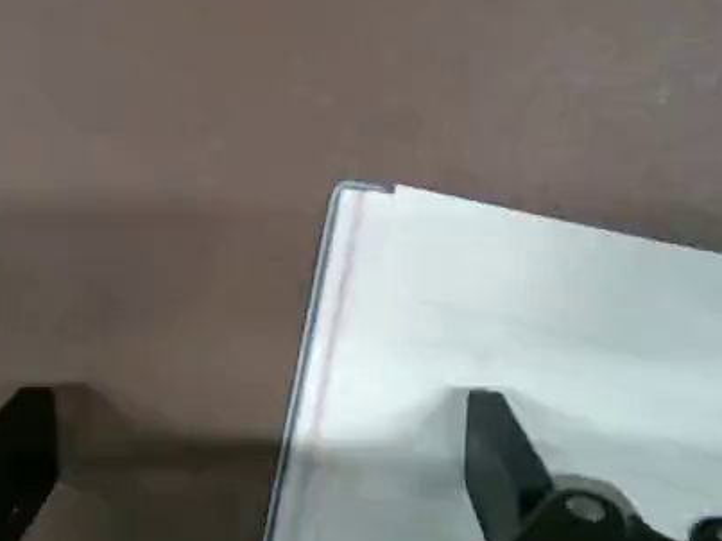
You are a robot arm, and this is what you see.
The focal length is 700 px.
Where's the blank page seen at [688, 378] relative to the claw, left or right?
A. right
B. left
A.
